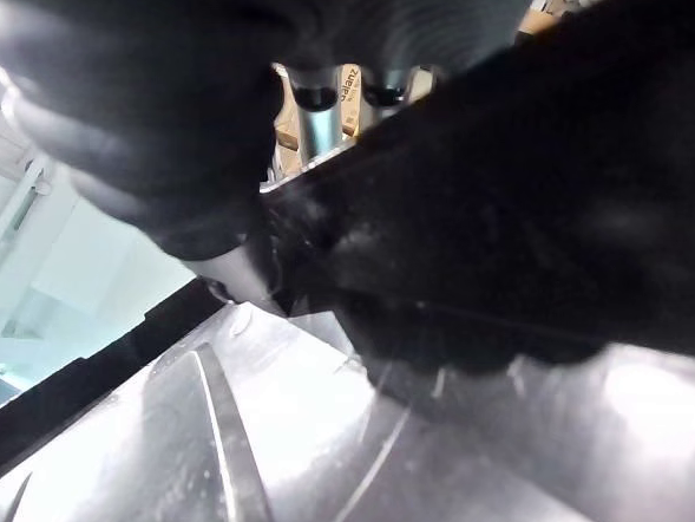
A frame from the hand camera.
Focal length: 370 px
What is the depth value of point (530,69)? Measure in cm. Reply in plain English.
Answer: Measured from the camera, point (530,69) is 5.2 cm away.
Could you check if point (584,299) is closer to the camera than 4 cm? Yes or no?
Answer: no
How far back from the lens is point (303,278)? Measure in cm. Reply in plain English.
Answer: The distance from the camera to point (303,278) is 11.6 cm.
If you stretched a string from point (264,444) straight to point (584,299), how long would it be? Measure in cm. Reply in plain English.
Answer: A string stretched from point (264,444) to point (584,299) would measure 7.7 cm.
